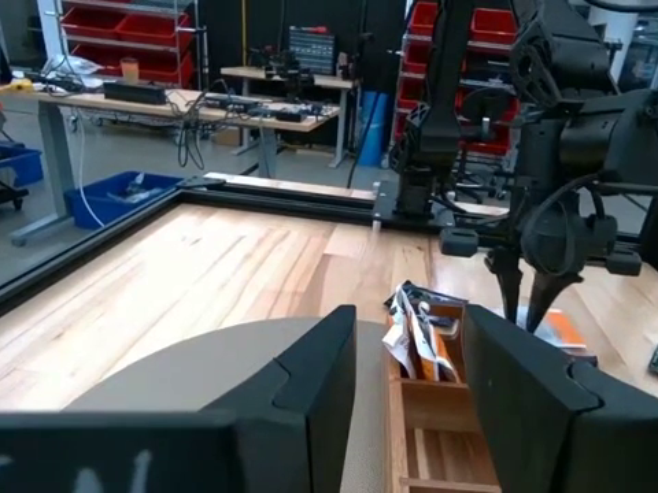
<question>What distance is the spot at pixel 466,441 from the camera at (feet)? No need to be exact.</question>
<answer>1</answer>
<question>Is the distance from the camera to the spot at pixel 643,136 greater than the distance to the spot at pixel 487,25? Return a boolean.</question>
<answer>false</answer>
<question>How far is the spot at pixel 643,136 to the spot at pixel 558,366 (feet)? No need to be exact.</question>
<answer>1</answer>
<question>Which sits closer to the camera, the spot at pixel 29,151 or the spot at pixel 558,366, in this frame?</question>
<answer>spot at pixel 558,366</answer>
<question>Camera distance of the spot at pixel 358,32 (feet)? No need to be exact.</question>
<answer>13</answer>
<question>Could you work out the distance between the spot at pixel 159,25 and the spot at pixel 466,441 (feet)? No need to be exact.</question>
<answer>15</answer>
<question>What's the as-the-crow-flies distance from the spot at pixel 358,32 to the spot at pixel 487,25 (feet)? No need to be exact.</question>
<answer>4</answer>
